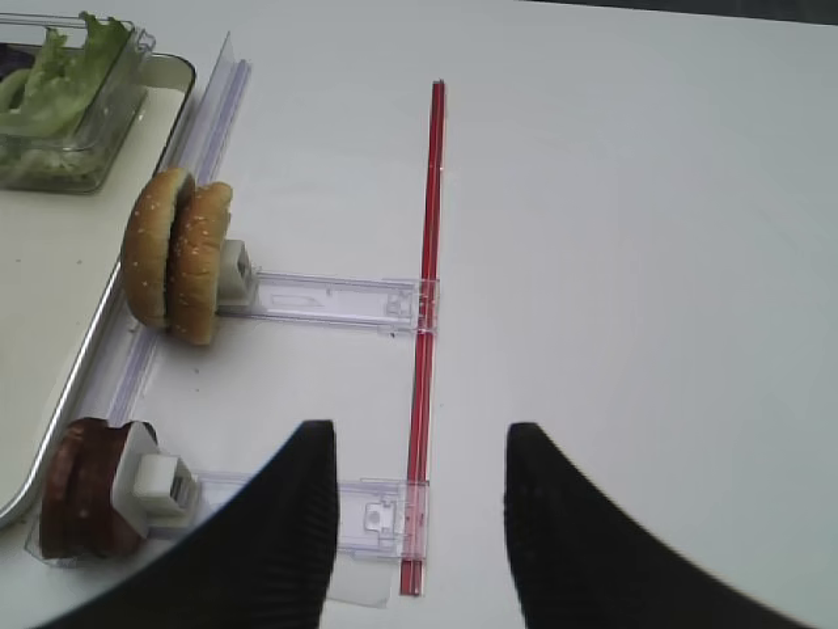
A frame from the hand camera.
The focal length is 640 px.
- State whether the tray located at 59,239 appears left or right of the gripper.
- Left
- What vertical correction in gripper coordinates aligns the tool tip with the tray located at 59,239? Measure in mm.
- Down by 45 millimeters
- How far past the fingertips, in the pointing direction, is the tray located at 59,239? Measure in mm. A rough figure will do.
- 302 millimeters
